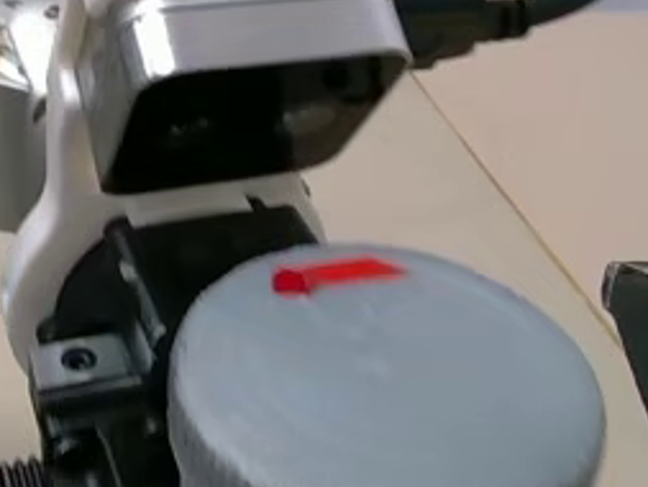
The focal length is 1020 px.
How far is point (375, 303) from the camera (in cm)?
11.3
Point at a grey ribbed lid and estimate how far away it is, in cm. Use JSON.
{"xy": [395, 434], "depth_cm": 9.4}
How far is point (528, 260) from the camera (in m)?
0.474
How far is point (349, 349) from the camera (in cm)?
10.4
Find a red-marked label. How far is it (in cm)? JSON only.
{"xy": [293, 283], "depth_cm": 11.8}
